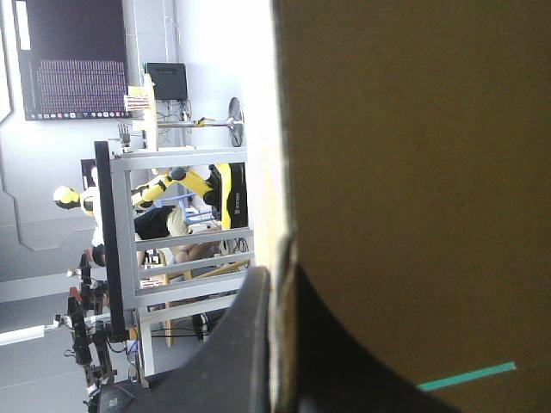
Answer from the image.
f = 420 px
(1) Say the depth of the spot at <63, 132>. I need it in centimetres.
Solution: About 307.2 cm.
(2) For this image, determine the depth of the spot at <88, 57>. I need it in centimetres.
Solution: About 319.9 cm.
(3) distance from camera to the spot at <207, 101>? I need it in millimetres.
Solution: About 3438 mm.
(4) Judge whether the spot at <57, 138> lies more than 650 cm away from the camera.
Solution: No.
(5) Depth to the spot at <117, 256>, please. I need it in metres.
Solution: About 1.135 m.
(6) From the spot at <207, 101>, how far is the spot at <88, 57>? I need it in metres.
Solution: About 0.927 m.
